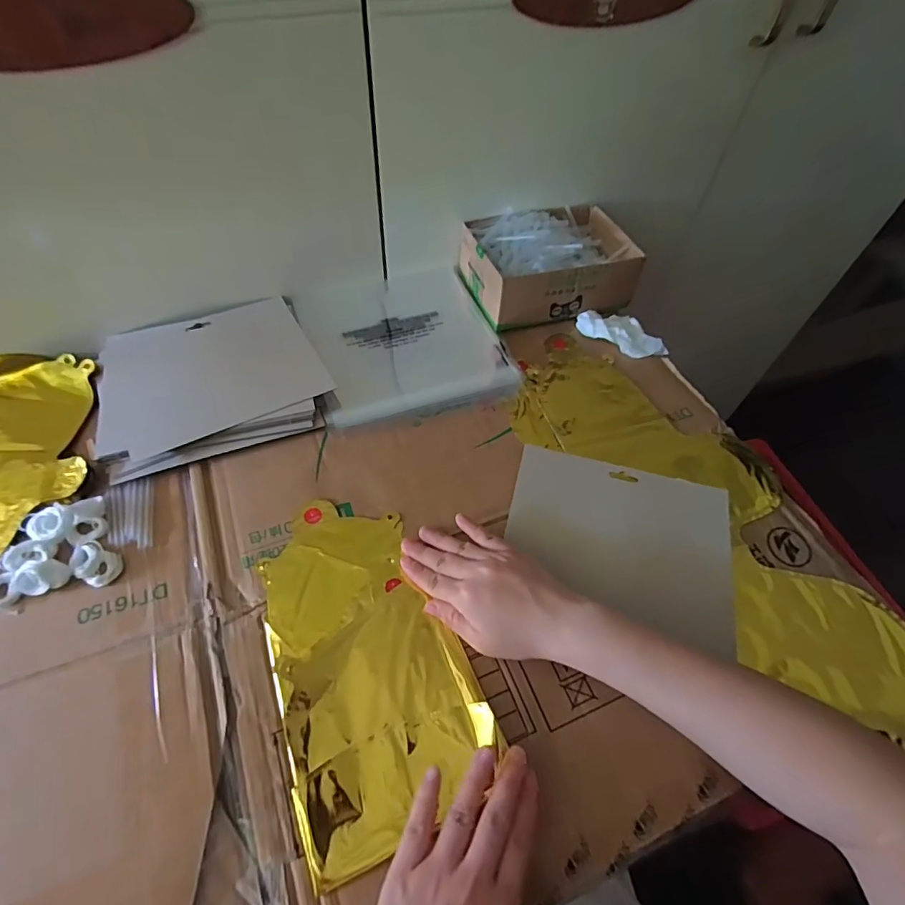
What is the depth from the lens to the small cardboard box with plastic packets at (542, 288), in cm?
59.4
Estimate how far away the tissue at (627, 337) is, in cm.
57.4
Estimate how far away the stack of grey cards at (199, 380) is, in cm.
50.5
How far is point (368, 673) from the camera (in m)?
0.375
